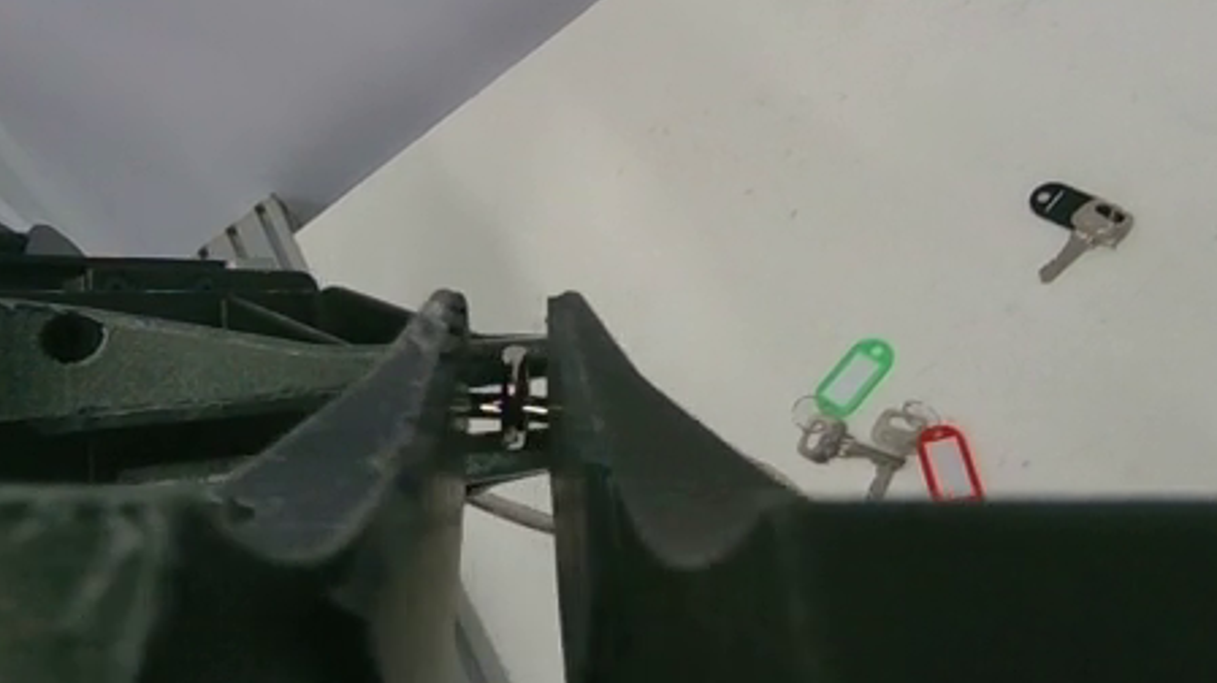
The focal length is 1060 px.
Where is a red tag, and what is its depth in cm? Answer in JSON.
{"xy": [944, 467], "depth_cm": 47.8}
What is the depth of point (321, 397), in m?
0.162
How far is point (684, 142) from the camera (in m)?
0.693
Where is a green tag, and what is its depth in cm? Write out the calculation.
Pixel: (868, 359)
Edges: (823, 413), (885, 342)
Size in pixels = √((885 - 823)² + (413 - 342)²) = 94 px
True size ≈ 4.9 cm
Depth = focal length × true size / size in pixels = 1060 × 4.9 / 94 = 55.3 cm
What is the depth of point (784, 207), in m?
0.621
